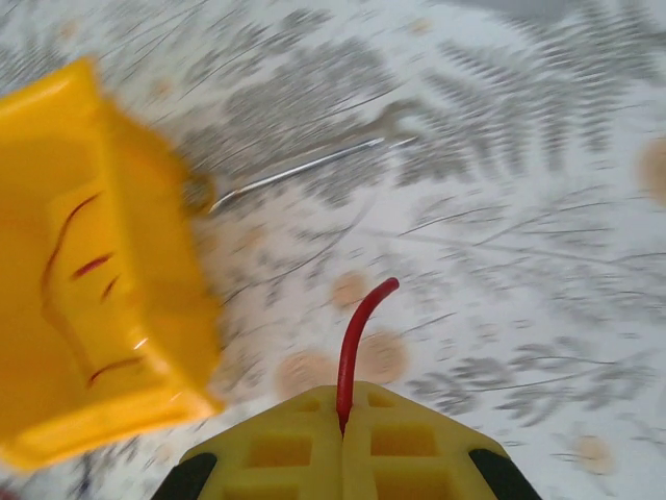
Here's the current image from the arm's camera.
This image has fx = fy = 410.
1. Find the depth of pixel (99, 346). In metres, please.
0.248
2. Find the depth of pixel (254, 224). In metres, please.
0.243
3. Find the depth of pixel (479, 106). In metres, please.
0.222
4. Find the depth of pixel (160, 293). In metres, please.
0.182
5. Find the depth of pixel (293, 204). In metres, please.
0.239
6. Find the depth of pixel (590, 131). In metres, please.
0.207
